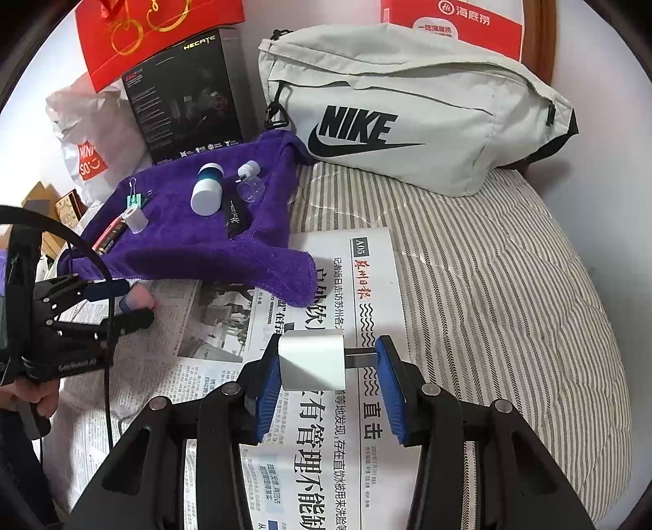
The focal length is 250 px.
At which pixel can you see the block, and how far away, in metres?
(140, 299), 0.179 metres

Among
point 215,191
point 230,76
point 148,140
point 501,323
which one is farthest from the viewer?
point 148,140

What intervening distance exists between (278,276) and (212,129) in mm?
348

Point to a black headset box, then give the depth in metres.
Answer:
(185, 102), 0.288 metres

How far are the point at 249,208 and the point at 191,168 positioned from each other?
168 millimetres

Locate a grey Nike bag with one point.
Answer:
(407, 118)

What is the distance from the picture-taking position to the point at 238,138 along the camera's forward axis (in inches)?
14.32

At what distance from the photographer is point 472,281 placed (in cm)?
19.1

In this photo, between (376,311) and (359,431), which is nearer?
(359,431)

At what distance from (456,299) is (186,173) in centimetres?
39.8

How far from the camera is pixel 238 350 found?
0.551 ft

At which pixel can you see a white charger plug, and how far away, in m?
(311,361), 0.102 m

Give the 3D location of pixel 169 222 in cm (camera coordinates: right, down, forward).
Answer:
(-20.3, -6.9, 26.1)

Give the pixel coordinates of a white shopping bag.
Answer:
(88, 135)

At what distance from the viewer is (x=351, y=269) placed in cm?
19.8

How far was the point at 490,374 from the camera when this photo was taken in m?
0.14

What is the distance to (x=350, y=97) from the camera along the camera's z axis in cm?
21.9

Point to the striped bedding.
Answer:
[509, 305]

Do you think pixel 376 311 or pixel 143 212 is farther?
pixel 143 212

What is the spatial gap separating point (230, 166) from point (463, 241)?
12.39 inches

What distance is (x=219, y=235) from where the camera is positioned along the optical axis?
0.775 ft

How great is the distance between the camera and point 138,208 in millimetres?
247

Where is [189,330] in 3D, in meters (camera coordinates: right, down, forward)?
(-0.117, 0.043, 0.179)
